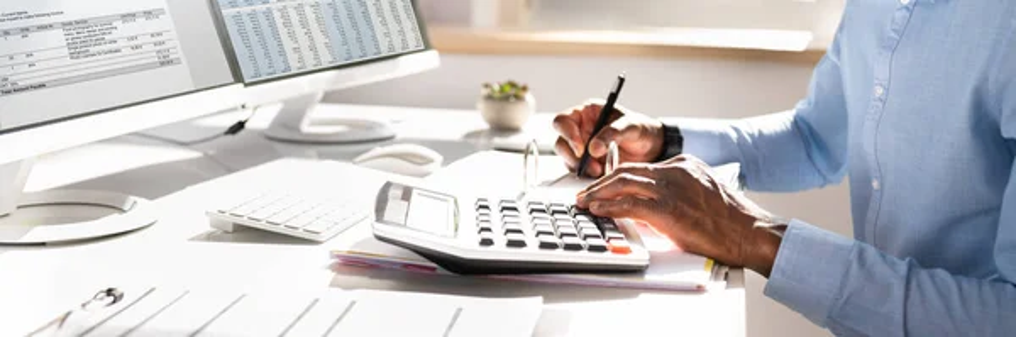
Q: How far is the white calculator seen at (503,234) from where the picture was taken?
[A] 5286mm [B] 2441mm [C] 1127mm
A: C
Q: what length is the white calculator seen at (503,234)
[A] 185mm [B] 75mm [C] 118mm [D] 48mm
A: A
